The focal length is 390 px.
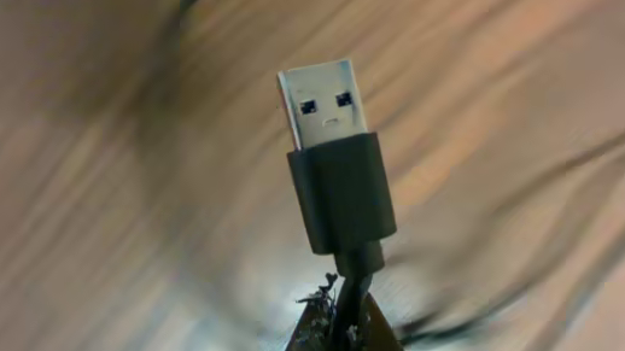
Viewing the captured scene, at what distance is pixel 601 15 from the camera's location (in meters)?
0.19

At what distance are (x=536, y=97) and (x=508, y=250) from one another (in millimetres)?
78

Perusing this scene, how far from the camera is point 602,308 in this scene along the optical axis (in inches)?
8.62

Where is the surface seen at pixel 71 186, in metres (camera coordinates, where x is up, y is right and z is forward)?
(-0.004, -0.086, 0.144)

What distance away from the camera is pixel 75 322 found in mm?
149

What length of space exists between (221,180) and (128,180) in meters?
0.03

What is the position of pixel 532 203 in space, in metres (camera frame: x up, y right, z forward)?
(-0.014, 0.114, 0.196)

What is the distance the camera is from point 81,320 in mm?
150

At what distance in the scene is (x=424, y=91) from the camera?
173 millimetres

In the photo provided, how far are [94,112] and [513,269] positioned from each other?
0.669 ft

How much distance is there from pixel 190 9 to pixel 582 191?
0.689ft

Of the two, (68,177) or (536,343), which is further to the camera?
(536,343)

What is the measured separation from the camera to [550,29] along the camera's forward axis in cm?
18.6

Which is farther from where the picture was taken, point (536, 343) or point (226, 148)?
point (536, 343)

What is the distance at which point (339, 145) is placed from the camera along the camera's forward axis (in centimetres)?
8.1

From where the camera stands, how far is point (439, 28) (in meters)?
0.17

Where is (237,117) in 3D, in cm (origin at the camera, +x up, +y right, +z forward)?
(2.3, -2.9, 15.5)

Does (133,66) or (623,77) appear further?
(623,77)

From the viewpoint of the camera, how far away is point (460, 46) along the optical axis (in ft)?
0.57

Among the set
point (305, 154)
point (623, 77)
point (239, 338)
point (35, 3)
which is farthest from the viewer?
point (623, 77)

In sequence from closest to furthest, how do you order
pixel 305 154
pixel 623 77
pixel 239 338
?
pixel 305 154 < pixel 239 338 < pixel 623 77

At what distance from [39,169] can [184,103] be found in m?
0.05

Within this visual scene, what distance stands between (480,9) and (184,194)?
0.15m
